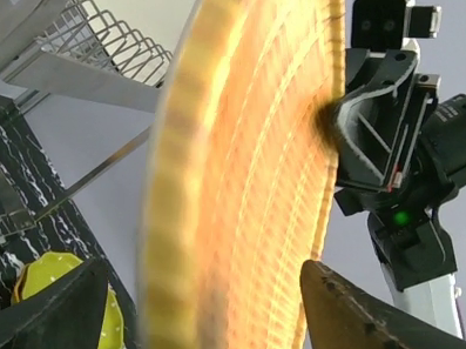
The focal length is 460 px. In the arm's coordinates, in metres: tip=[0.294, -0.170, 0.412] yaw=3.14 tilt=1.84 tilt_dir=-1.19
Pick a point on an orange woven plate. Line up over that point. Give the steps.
Orange woven plate: pixel (243, 159)
Where the gripper would land: (207, 270)
Error right in the image ≈ -0.016 m (measured parallel to the ground, though from here the point appears right of the landing spot)
Error up in the image ≈ 0.028 m
Image right, in the arm's axes = (cos(yaw), sin(yaw)) = (cos(3.14), sin(3.14)) = (-1.000, 0.002)
Image up, in the arm's axes = (-sin(yaw), cos(yaw)) = (-0.002, -1.000)
Move = error right · image right + error up · image up = -0.016 · (-1.000, 0.002) + 0.028 · (-0.002, -1.000) = (0.016, -0.028) m
New position = tip + move = (0.294, -0.170) + (0.016, -0.028) = (0.310, -0.198) m
Distance to move = √(0.016² + (-0.028)²) = 0.032 m
Lined up before the move (within 0.02 m)? 0.032 ≥ 0.02, so no
